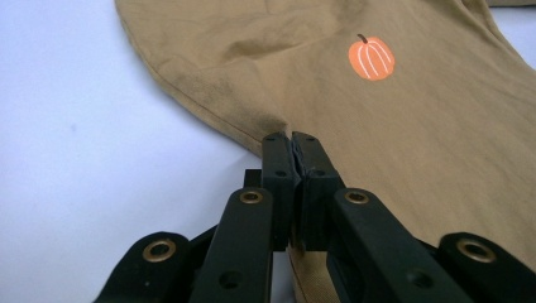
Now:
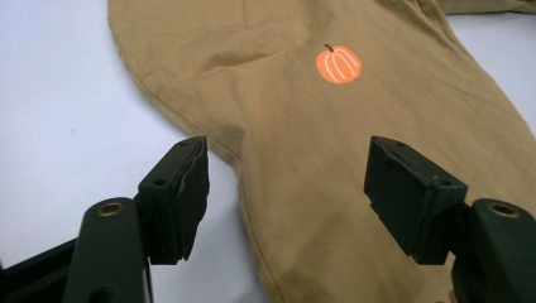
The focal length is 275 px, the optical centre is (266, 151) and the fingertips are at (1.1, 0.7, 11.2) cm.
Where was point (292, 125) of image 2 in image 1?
[320, 124]
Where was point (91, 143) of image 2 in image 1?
[96, 141]
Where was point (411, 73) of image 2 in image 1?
[450, 74]
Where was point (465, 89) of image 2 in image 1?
[514, 92]
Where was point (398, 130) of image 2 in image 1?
[439, 135]
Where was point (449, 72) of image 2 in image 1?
[494, 74]
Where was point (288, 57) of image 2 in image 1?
[316, 48]
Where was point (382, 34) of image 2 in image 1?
[417, 28]
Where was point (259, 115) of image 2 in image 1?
[286, 111]
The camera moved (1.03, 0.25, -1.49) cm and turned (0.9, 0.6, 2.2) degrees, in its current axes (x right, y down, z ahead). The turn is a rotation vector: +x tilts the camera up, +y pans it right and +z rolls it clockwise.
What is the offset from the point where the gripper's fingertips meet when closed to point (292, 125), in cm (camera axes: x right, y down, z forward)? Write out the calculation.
In image 1: (320, 124)
Lens distortion: small
Without the rotation = (320, 124) rotated by (-0.9, -0.6, -2.2) degrees = (316, 126)
Parallax in x = 316 - 292 = 24 px
Pixels from centre = 316 - 266 = 50 px
Depth = (focal length * move right - pixels from centre * move ahead) / parallax = (275 * 1.03 - 50 * (-1.49)) / 24 = (283.25 - (-74.5)) / 24 = 357.75 / 24 = 14.9 cm
Right of the camera = (x - centre x) * depth / focal length = (292 - 266) * 14.9 / 275 = 1.4 cm
Down from the camera = (y - centre y) * depth / focal length = (125 - 151) * 14.9 / 275 = -1.4 cm
Offset = (right, down, depth) - fingertips = (1.4, -1.4, 14.9) - (1.1, 0.7, 11.2) = (0.3, -2.1, 3.7) cm
Would the fingertips close on that exact spot? no
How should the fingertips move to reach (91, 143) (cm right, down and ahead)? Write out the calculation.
In image 1: (96, 141)
Lens distortion: small
Without the rotation = (96, 141) rotated by (-0.9, -0.6, -2.2) degrees = (92, 152)
Parallax in y = 152 - 143 = 9 px, too small to triangulate
Depth by eye ≈ 14.0 cm
Right of the camera = (x - centre x) * depth / focal length = (91 - 266) * 14.0 / 275 = -8.9 cm
Down from the camera = (y - centre y) * depth / focal length = (143 - 151) * 14.0 / 275 = -0.4 cm
Offset = (right, down, depth) - fingertips = (-8.9, -0.4, 14.0) - (1.1, 0.7, 11.2) = (-10.0, -1.1, 2.8) cm
Would the fingertips close on that exact spot? no
